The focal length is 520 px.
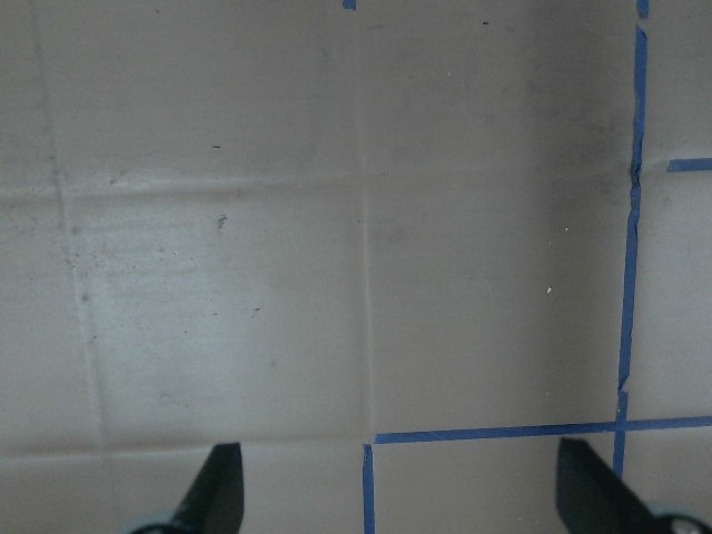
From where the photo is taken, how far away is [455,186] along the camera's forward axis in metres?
0.431

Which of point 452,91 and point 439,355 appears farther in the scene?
point 439,355

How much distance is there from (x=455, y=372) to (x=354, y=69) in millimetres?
272

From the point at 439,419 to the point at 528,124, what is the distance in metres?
0.269

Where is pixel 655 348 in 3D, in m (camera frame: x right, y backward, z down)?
(0.268, -0.462, 0.072)

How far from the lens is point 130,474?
47.4 centimetres

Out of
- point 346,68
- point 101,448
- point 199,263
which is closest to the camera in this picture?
point 346,68

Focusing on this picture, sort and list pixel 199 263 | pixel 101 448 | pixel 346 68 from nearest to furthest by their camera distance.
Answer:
pixel 346 68, pixel 199 263, pixel 101 448

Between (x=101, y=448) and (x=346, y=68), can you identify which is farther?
(x=101, y=448)

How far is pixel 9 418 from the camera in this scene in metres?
0.461

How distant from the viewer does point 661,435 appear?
0.479 metres

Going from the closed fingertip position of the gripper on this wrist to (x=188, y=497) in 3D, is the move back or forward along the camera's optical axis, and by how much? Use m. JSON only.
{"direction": "back", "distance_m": 0.044}

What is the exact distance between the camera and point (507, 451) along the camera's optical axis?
0.478 m

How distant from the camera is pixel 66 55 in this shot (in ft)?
1.331

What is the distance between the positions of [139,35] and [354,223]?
0.224 meters

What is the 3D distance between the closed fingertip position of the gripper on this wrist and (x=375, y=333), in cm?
29.4

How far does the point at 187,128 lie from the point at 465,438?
0.364 meters

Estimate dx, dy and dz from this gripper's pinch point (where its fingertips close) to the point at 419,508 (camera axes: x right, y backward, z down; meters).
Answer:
(0.047, -0.327, 0.169)

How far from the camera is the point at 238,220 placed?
1.422 ft

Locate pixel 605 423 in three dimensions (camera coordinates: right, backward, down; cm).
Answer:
(22.9, -47.5, 14.3)

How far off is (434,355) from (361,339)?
0.220 ft

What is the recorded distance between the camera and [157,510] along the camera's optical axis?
47.9 centimetres

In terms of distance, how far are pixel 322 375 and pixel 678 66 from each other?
39.3 cm

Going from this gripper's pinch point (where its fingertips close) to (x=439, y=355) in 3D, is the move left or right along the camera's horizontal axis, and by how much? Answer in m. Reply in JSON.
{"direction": "right", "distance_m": 0.061}

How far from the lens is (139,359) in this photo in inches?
17.85

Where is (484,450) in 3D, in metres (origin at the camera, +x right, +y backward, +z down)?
(0.117, -0.478, 0.168)
